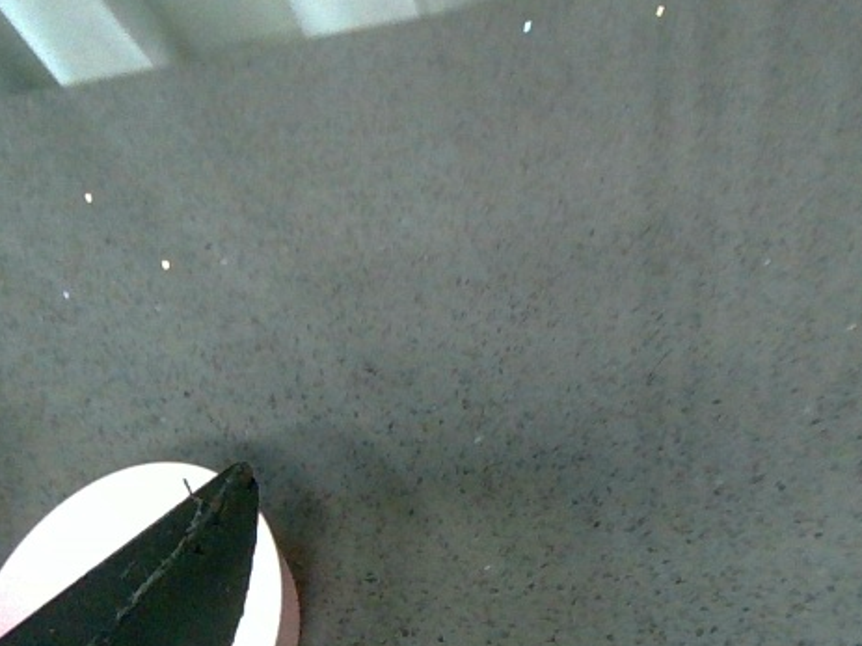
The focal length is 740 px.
planar gripper move to the pink plate near (86, 527) - Left: 0.173 metres and down: 0.147 metres.
axial distance tip to the pink plate near (86, 527) - 0.133 metres.
